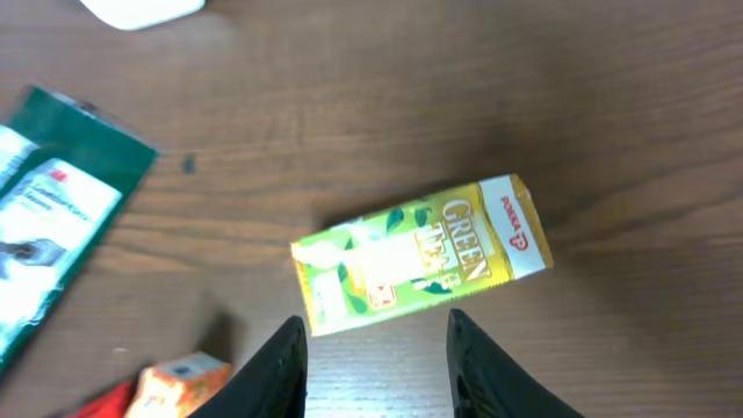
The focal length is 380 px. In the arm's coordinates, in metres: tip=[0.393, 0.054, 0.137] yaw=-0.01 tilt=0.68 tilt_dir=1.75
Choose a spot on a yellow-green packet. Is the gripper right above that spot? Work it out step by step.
Yellow-green packet: at (442, 247)
Going straight down, the gripper lands at: (404, 317)
Offset right in the picture ≈ 0.023 m
Offset up in the picture ≈ 0.037 m
Picture right, in the arm's axes = (cos(yaw), sin(yaw)) = (cos(-0.01), sin(-0.01)) = (1.000, -0.010)
Picture up, in the arm's axes = (-sin(yaw), cos(yaw)) = (0.010, 1.000)
Move = offset right × picture right + offset up × picture up = 0.023 × (1.000, -0.010) + 0.037 × (0.010, 1.000) = (0.023, 0.037) m
Target = tip + move = (0.393, 0.054) + (0.023, 0.037) = (0.416, 0.091) m
Distance to move = √(0.023² + 0.037²) = 0.044 m
Lined up (within 0.02 m)? 0.044 ≥ 0.02, so no
